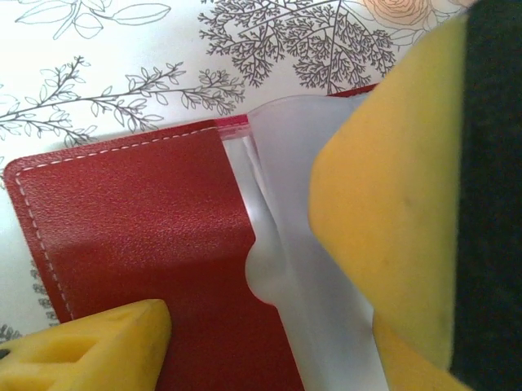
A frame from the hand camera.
- how far do my fingers have to go to hit the wallet, each way
[cm]
- It's 3.4 cm to the left, 2.3 cm up and 1.7 cm forward.
- What forward advance puts the fingertips level with the red card holder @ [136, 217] in cm?
- Around 1.5 cm forward.
- In the image from the wrist camera, what shift lines the gripper up on the red card holder in cm?
- That's 4.1 cm to the left and 2.3 cm up.
